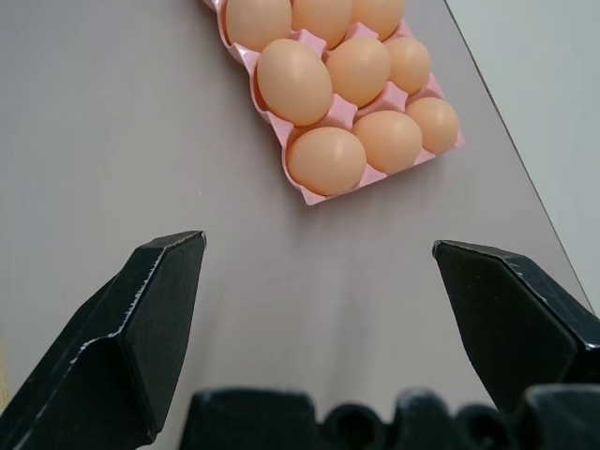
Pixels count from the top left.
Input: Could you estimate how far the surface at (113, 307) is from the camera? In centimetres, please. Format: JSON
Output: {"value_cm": 6.1}
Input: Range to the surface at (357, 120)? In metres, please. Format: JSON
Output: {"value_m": 0.227}
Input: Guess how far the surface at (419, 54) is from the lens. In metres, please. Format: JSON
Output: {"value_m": 0.239}
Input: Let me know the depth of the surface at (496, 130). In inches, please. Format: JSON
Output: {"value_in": 12.3}
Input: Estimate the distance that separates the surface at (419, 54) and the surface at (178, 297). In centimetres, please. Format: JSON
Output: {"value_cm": 22.9}
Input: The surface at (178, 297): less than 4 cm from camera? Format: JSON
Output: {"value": false}
